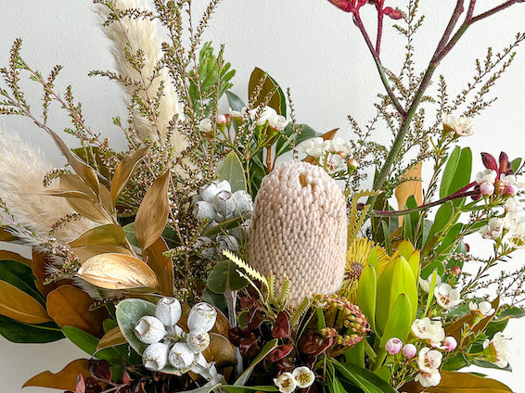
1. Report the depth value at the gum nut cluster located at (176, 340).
781 mm
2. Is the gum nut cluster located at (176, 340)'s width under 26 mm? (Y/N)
N
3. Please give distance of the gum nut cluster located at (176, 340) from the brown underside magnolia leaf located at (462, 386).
236 mm
